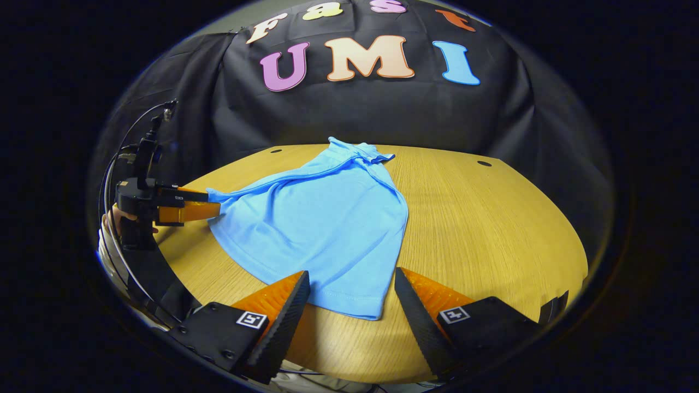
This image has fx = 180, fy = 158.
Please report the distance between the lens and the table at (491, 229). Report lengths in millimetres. 185 millimetres.
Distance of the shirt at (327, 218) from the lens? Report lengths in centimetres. 24.7 centimetres.
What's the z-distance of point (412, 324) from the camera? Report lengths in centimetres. 8.4 centimetres.
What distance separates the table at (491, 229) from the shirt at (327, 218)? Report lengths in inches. 9.5 inches.
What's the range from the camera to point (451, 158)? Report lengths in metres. 0.519 metres.
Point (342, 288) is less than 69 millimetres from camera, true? No.
